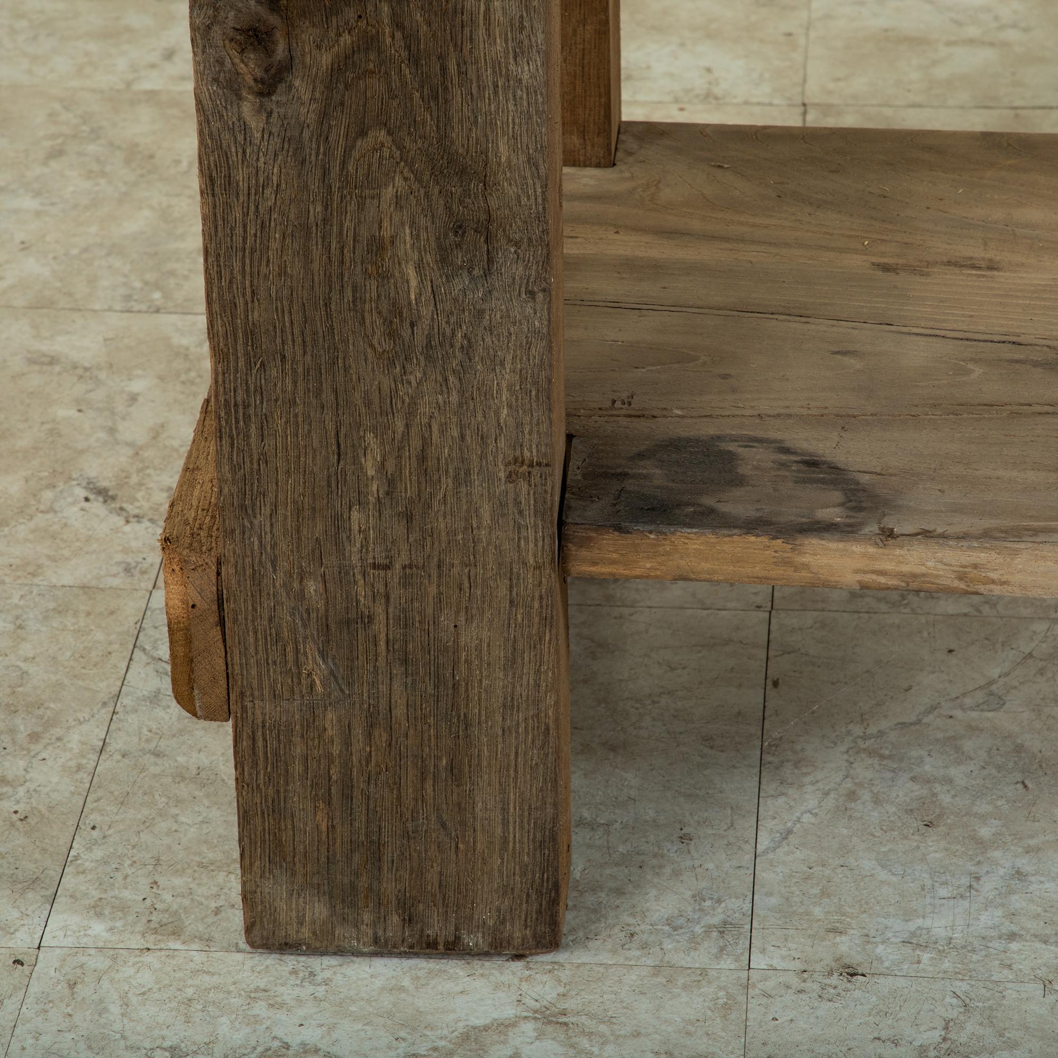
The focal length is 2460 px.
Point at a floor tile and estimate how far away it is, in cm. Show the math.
Location: (662, 784)
Opposite edges: (656, 961), (668, 609)
Apparent size = √((668 - 656)² + (961 - 609)²) = 352 px
Real size ≈ 16.3 cm
Distance = focal length × real size / apparent size = 2460 × 16.3 / 352 = 113.9 cm
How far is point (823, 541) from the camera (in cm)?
96.8
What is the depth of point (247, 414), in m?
0.96
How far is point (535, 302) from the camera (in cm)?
93.4
